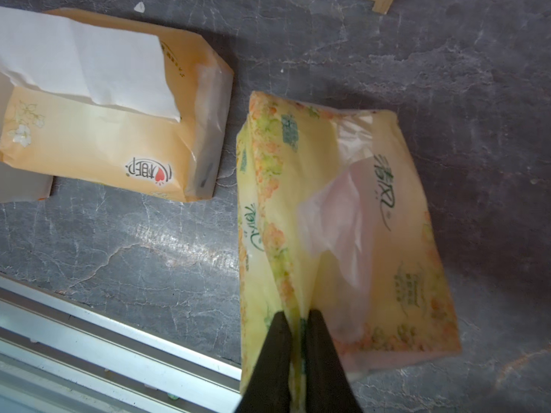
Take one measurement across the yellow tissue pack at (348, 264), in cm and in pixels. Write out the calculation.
True span ~ 11.7 cm
Endpoints: (346, 111), (350, 377)
Apparent span = sqrt((350 - 346)**2 + (377 - 111)**2) = 266 px
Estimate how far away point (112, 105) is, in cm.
14.7
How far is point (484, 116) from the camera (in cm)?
19.9
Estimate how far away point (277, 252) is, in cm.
8.9
